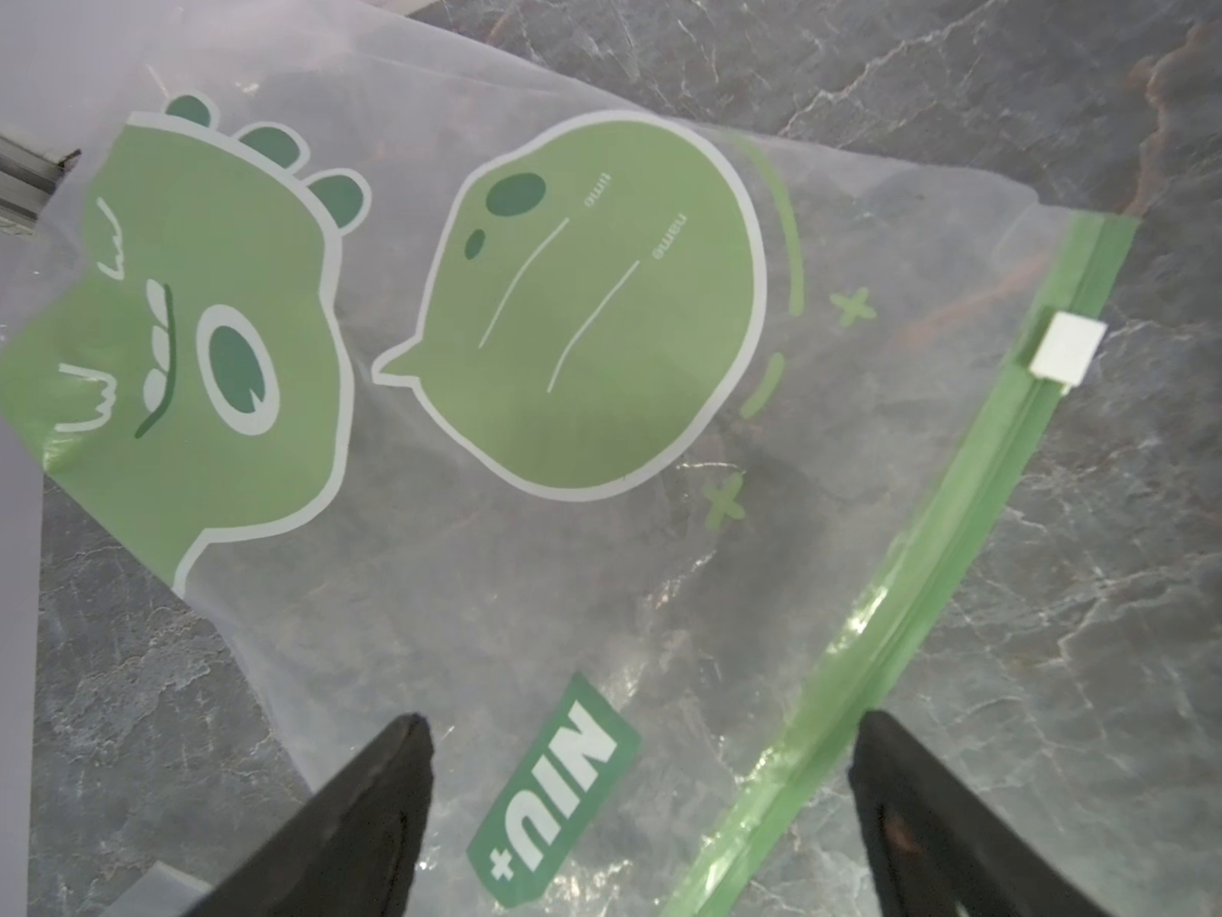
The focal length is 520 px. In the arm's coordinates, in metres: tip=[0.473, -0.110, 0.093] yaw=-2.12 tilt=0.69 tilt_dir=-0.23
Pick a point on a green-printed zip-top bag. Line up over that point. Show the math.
Green-printed zip-top bag: at (448, 571)
Spot straight below the gripper: (691, 658)
Error right in the image ≈ -0.092 m
Error up in the image ≈ 0.026 m
Image right, in the arm's axes = (cos(yaw), sin(yaw)) = (cos(-2.12), sin(-2.12)) = (-0.522, -0.853)
Image up, in the arm's axes = (-sin(yaw), cos(yaw)) = (0.853, -0.522)
Move = error right × image right + error up × image up = -0.092 × (-0.522, -0.853) + 0.026 × (0.853, -0.522) = (0.070, 0.065) m
Target = tip + move = (0.473, -0.110) + (0.070, 0.065) = (0.543, -0.045) m
Distance to move = √(0.070² + 0.065²) = 0.096 m
Lined up before moving (within 0.02 m)? 0.096 ≥ 0.02, so no
